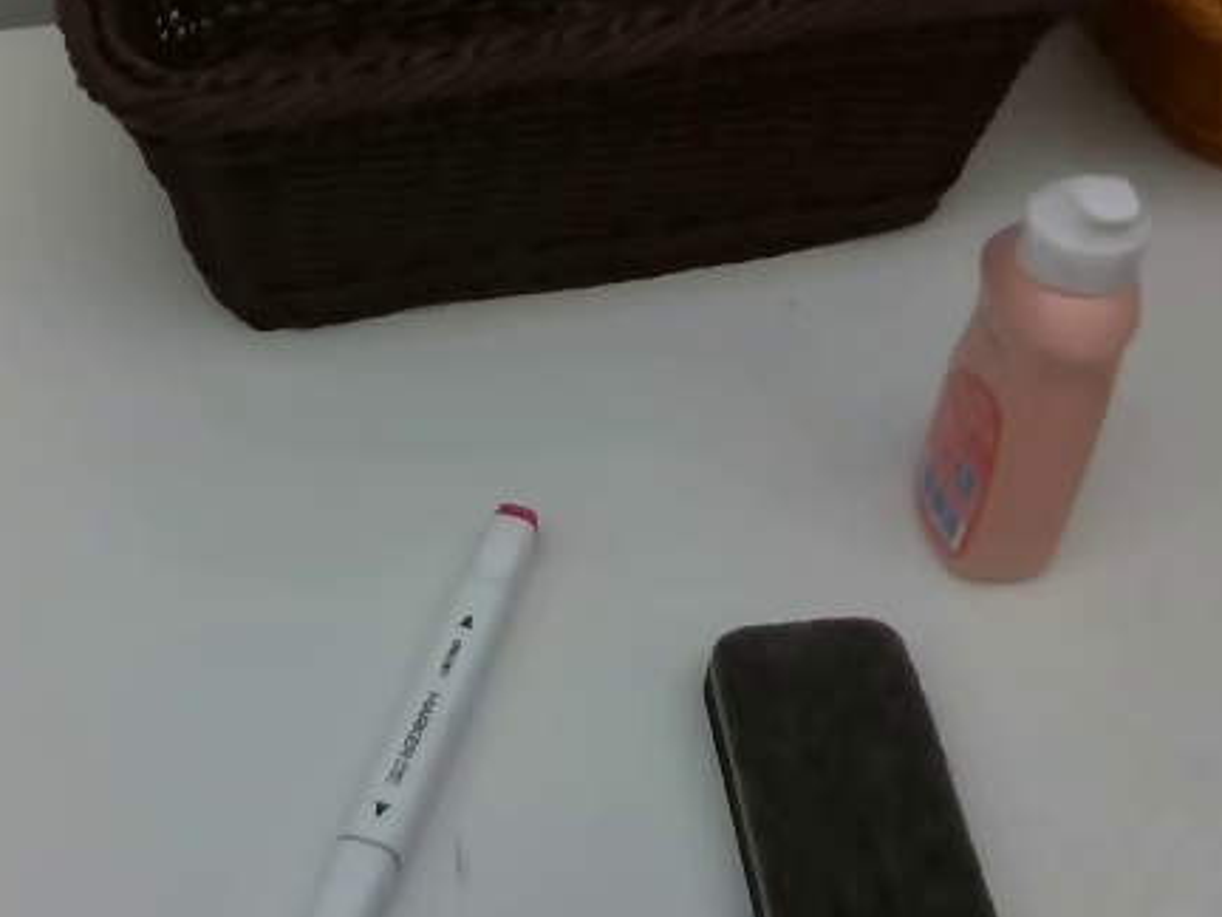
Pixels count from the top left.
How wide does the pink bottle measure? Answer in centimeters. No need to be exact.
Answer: 4 cm
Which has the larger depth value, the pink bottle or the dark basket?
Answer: The dark basket
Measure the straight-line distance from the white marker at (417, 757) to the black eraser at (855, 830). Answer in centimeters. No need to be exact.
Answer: 11 cm
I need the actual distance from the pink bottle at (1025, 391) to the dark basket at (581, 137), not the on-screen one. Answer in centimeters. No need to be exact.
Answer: 15 cm
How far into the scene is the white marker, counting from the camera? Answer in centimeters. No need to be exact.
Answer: 45 cm
